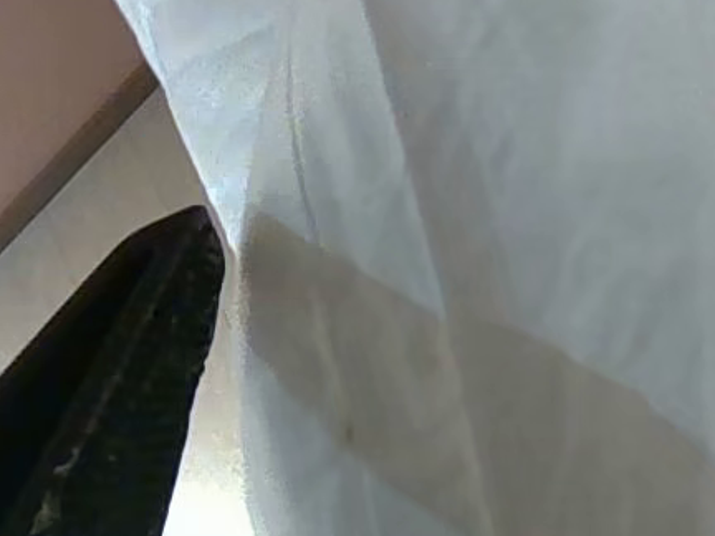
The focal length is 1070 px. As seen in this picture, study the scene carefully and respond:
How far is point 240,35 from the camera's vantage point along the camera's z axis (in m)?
0.697

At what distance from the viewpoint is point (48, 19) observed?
170.6 cm

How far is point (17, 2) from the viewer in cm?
167.5

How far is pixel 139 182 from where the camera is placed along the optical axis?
1.765m

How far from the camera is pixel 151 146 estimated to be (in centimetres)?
178.4
